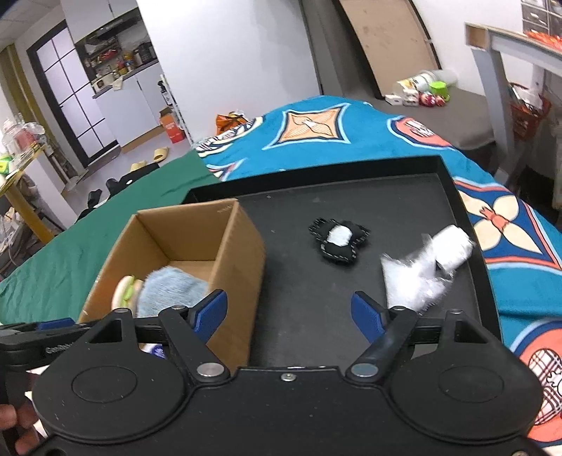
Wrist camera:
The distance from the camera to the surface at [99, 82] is 174.4 centimetres.
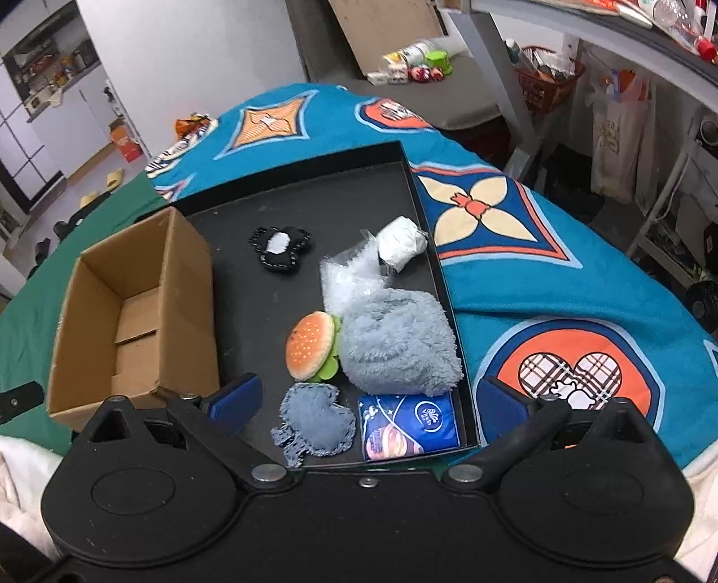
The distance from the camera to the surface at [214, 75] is 120.4 centimetres.
